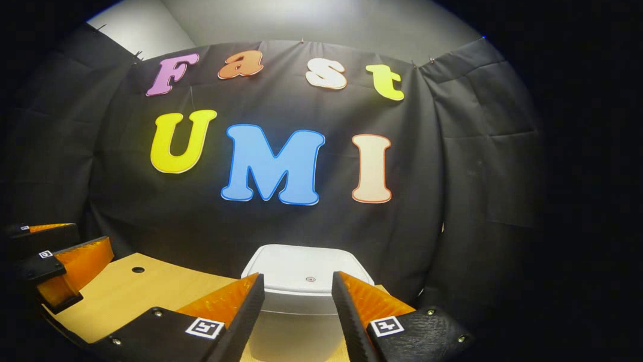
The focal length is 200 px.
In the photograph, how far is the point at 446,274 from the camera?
61.0 cm

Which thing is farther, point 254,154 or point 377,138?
point 377,138

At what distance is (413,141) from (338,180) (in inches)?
15.93

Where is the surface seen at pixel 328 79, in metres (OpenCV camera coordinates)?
(0.042, -0.490, 0.710)

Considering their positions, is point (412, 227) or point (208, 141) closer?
point (208, 141)

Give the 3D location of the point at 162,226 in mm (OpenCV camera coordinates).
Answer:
(-595, 184, 516)

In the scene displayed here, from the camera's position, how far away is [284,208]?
0.627 meters

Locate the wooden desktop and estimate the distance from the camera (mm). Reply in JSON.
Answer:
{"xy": [160, 285], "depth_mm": 335}

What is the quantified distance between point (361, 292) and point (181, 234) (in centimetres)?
70.0

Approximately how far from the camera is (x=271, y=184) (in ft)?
2.038

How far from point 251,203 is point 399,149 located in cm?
61.9

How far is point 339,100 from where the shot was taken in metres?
0.704

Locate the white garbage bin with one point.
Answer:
(307, 261)

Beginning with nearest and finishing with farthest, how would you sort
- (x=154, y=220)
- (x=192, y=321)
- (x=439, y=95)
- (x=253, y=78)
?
1. (x=192, y=321)
2. (x=154, y=220)
3. (x=253, y=78)
4. (x=439, y=95)

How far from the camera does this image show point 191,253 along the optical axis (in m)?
0.541

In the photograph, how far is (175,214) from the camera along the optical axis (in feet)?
1.766

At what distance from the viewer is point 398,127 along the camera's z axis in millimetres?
748

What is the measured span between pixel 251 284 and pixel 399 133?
31.64 inches

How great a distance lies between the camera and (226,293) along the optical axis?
0.095m
